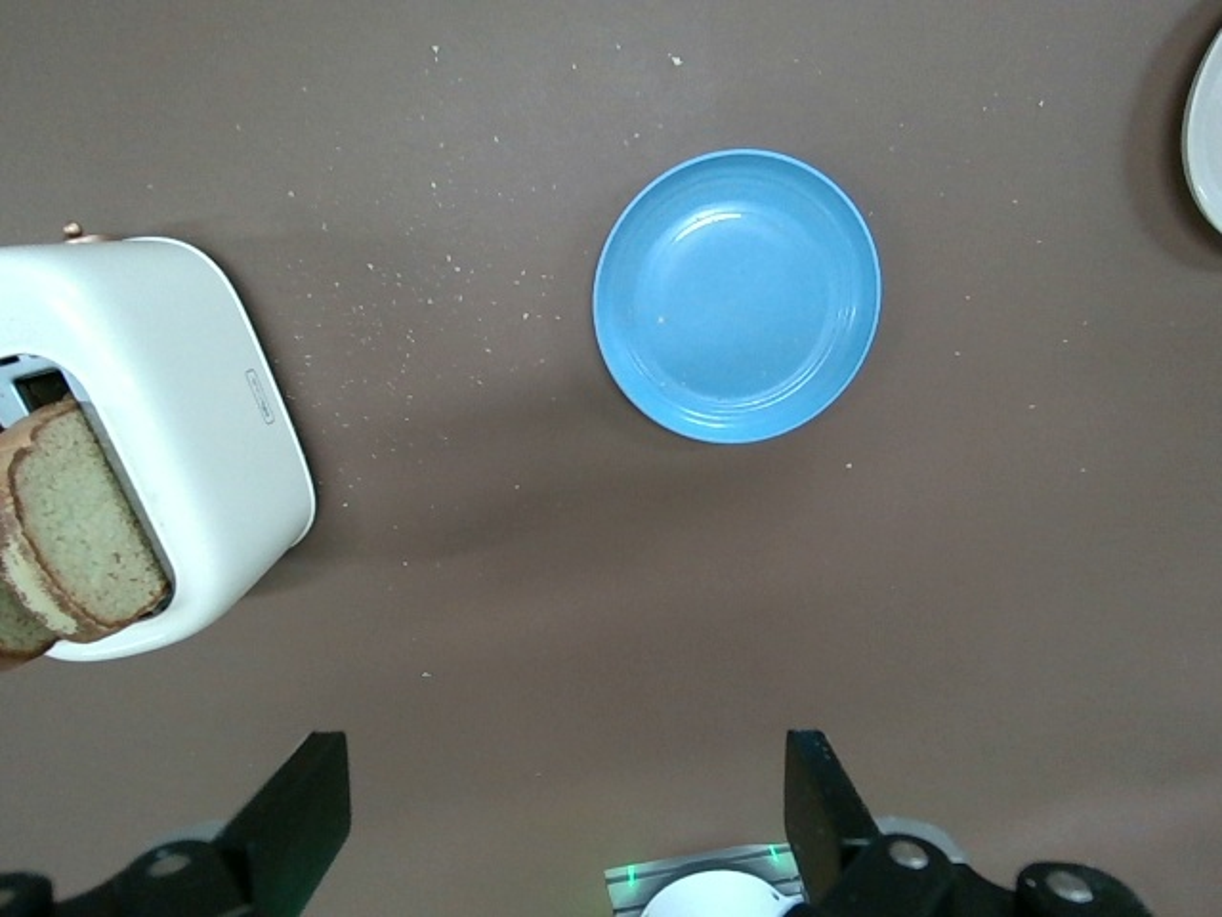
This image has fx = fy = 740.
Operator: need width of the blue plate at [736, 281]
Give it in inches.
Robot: It measures about 7.8 inches.
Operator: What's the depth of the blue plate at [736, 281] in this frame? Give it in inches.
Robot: Maybe 20.4 inches.
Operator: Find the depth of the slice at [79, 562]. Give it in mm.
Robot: It's about 343 millimeters away.
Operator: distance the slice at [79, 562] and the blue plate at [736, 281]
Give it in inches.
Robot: I get 16.4 inches.
